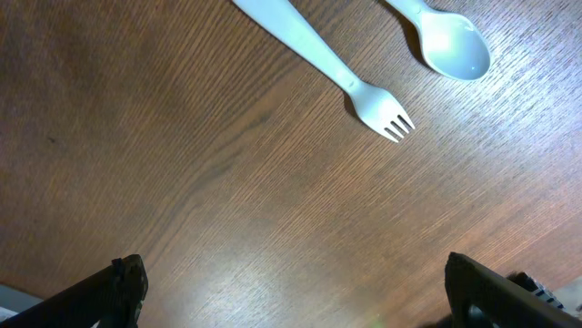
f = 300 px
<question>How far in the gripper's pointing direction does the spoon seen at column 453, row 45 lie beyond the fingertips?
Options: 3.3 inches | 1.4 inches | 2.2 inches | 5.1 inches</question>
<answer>5.1 inches</answer>
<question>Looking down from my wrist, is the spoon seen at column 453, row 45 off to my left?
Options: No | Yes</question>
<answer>No</answer>
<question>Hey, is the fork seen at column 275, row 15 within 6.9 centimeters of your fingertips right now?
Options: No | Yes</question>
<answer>No</answer>
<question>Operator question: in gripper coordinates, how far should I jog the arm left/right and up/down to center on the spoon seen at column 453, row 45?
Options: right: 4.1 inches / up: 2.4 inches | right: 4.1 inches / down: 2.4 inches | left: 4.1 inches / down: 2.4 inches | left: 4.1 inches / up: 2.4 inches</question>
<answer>right: 4.1 inches / up: 2.4 inches</answer>
